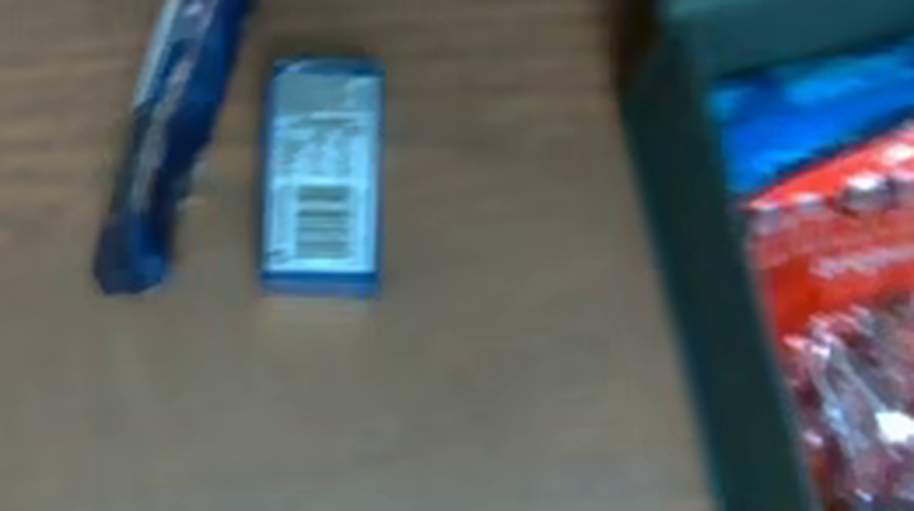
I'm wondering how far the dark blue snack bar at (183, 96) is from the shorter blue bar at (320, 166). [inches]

2.0 inches

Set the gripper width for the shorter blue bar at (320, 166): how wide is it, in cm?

3.9 centimeters

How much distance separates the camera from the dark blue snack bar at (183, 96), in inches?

15.0 inches

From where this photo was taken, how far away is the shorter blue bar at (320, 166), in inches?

15.0 inches

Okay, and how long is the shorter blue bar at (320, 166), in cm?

8.0 centimeters

